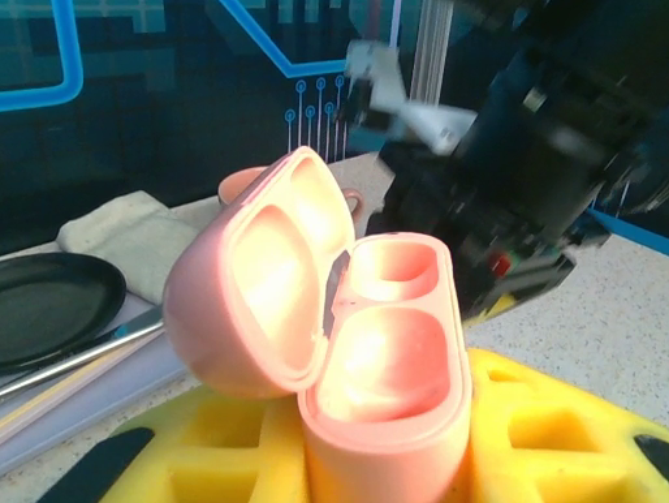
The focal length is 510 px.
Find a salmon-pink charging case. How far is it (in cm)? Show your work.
Location: (279, 309)
Edge pixels: (225, 209), (461, 461)
Span in the image = √((461 - 225)² + (461 - 209)²) = 345 px
Real span ≈ 4.2 cm
Depth = focal length · real span / span in the image = 510 · 4.2 / 345 = 6.2 cm
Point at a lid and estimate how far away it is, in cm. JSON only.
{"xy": [273, 250], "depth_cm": 7.4}
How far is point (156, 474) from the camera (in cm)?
5.5
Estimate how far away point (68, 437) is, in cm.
32.3
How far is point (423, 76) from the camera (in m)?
0.872
